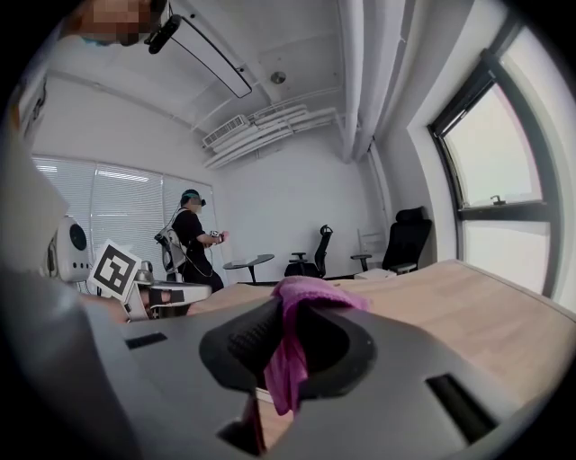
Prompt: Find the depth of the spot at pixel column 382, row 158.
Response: 152.7 centimeters

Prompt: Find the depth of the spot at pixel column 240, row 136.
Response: 198.9 centimeters

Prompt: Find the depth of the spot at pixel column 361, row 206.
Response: 199.2 centimeters

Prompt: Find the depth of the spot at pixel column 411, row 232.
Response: 105.8 centimeters

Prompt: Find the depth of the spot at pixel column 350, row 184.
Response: 203.5 centimeters

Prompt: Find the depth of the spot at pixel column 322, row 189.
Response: 218.0 centimeters

